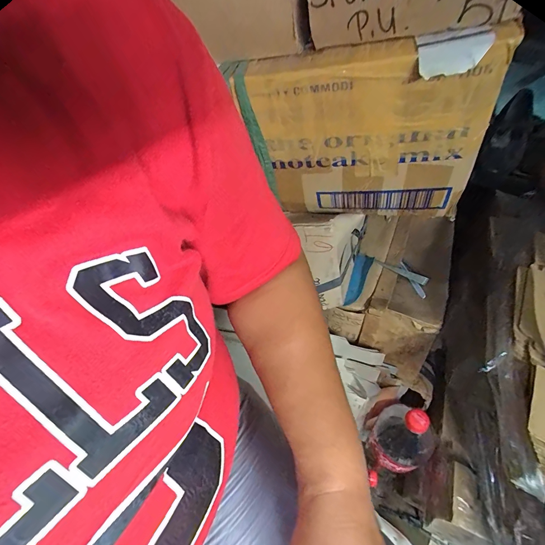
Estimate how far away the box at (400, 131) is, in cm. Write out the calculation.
Endpoints: (244, 75), (523, 36)
Physical size ≈ 32.3 cm
Size in pixels = √((523 − 244)² + (75 − 36)²) = 282 px
Focal length ≈ 310 px
Distance from the camera = focal length × physical size ÷ size in pixels = 310 × 32.3 ÷ 282 = 35.5 cm
